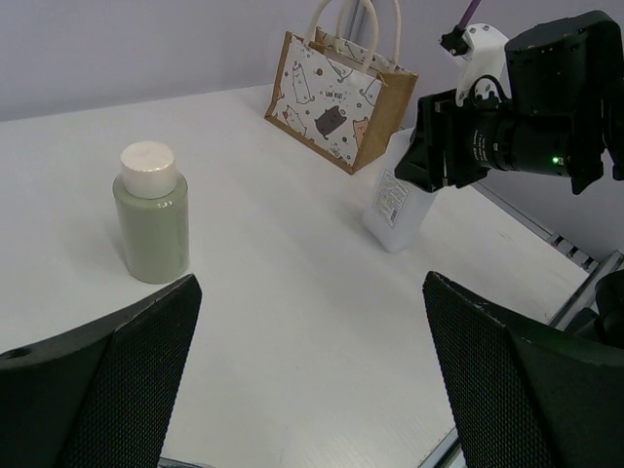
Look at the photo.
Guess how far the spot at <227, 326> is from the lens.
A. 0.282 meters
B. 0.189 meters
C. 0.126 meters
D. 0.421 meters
D.
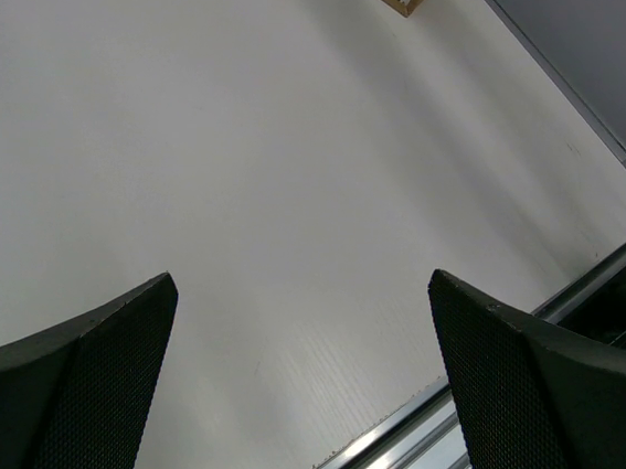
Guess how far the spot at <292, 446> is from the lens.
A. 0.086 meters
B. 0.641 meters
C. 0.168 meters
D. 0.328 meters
D.
